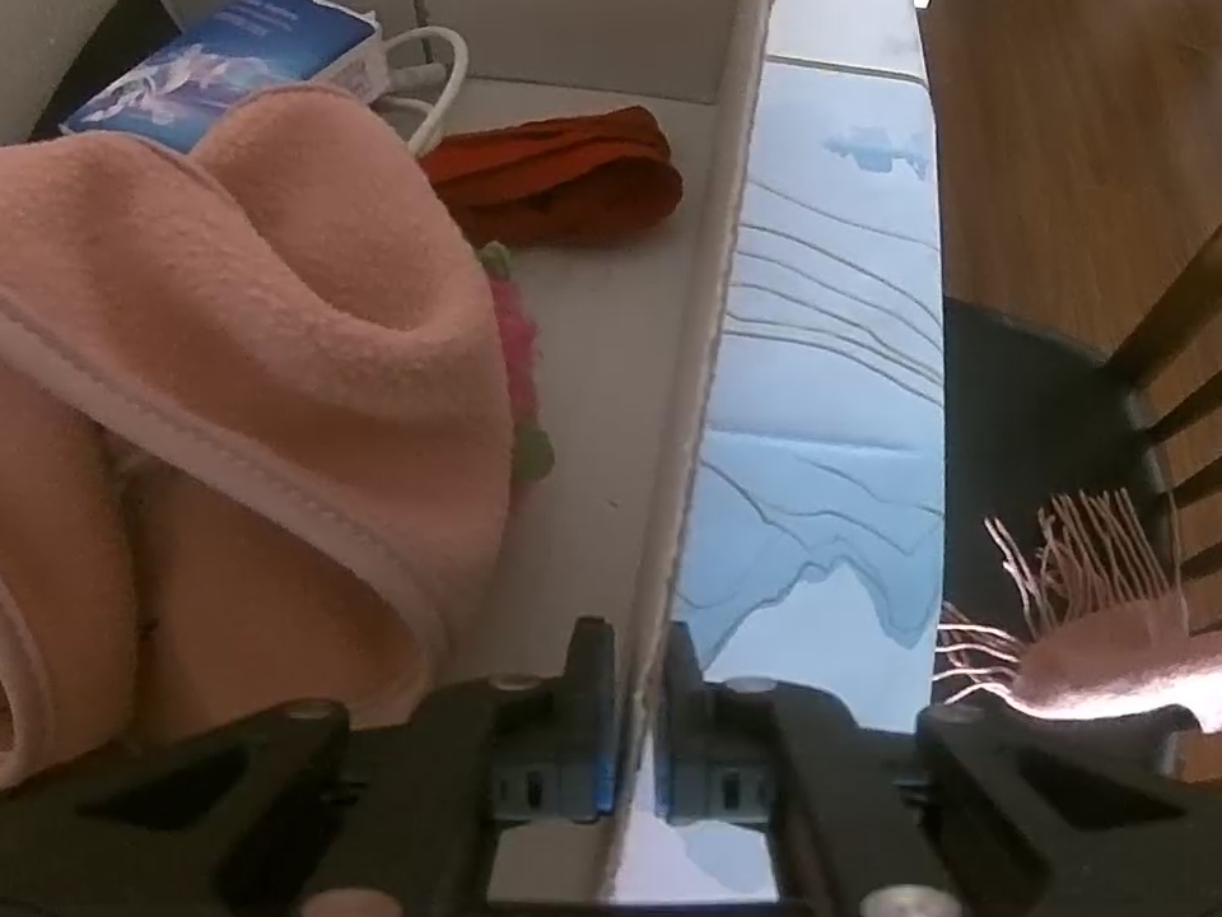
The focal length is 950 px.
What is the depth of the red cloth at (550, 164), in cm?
26.7
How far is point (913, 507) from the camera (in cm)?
24.8
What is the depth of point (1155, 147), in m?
1.268
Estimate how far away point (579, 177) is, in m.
0.254
